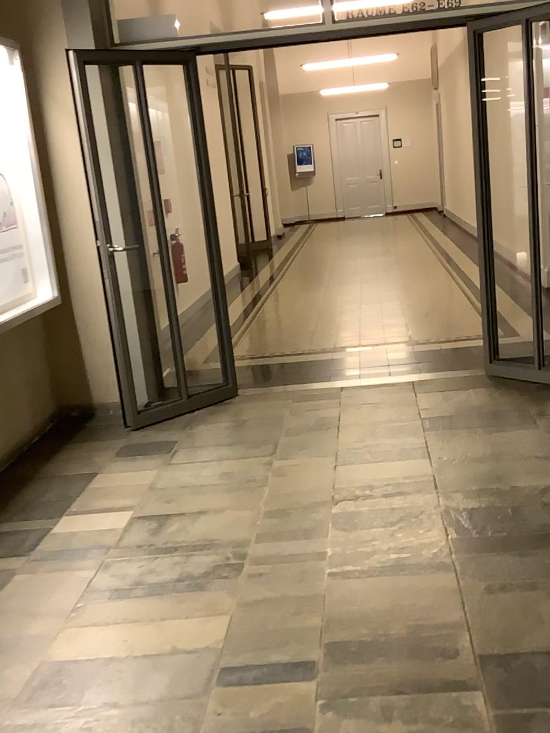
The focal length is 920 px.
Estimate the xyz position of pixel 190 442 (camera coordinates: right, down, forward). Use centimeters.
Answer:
(-45, 41, 496)

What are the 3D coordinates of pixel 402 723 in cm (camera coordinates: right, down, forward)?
(33, 92, 237)

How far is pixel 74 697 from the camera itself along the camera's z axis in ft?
8.82

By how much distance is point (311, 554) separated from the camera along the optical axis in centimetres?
344

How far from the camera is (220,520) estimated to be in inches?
153

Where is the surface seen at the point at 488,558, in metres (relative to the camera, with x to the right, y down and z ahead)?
(0.76, 0.68, 3.22)

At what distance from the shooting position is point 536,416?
15.6ft

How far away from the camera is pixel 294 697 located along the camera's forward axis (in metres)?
2.55

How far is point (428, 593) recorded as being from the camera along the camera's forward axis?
303 cm

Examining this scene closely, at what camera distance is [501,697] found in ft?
7.94

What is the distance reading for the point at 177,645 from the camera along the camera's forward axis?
2.91 metres

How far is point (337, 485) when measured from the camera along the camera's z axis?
410cm
